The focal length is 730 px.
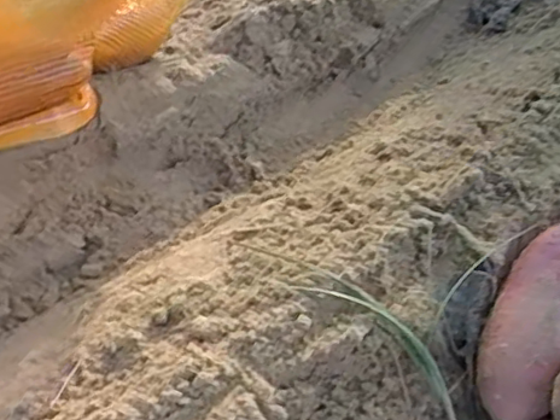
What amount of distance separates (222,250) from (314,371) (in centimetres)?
13.9

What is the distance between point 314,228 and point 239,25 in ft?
0.79

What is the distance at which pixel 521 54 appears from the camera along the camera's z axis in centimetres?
67.7

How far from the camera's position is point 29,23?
578mm

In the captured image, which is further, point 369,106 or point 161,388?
point 369,106

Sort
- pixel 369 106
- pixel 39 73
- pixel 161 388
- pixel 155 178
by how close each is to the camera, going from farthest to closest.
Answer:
pixel 369 106 > pixel 155 178 > pixel 39 73 > pixel 161 388

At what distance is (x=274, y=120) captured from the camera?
0.69 meters

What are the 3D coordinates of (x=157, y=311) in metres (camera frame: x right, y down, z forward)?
(-0.083, 0.069, 0.492)

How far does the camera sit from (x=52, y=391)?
462 millimetres

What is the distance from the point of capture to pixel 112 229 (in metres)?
0.60

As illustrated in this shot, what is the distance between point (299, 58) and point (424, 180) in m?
0.23

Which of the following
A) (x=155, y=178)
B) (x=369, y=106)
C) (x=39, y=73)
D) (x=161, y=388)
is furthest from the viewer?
(x=369, y=106)

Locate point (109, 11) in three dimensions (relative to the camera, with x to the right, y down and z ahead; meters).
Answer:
(-0.137, -0.159, 0.590)

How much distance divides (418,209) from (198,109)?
238 millimetres

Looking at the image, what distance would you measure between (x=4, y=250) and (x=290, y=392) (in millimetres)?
259

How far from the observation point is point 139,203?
61.6cm

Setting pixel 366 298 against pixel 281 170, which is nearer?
pixel 366 298

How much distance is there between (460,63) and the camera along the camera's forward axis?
0.72m

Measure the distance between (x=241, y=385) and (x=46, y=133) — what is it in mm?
281

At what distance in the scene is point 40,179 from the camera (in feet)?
1.89

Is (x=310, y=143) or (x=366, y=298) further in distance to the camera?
(x=310, y=143)

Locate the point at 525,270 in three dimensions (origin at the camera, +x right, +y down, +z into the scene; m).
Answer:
(0.157, 0.039, 0.469)

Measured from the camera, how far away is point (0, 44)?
1.911ft
